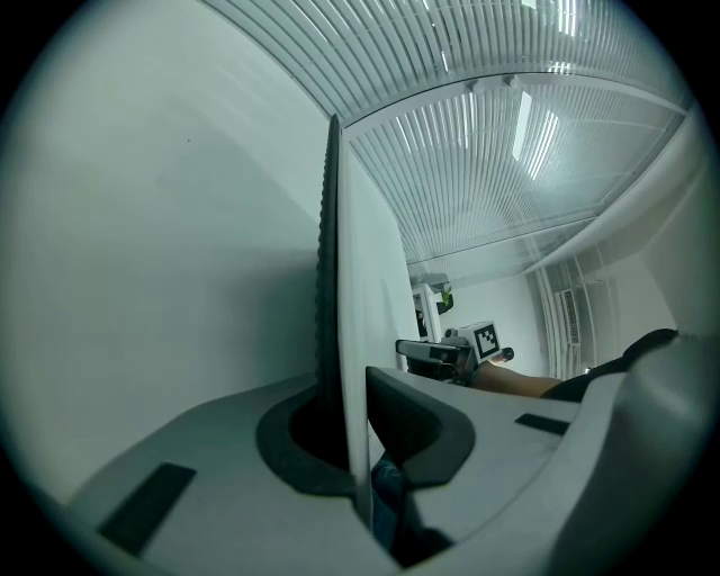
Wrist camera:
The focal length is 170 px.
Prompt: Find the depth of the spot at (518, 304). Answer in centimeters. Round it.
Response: 322cm

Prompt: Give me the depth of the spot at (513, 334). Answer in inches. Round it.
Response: 128in

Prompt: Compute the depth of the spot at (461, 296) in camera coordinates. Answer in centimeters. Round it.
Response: 363cm

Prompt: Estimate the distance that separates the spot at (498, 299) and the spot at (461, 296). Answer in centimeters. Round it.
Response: 94cm

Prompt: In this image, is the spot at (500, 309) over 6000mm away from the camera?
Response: no

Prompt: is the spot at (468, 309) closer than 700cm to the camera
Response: yes

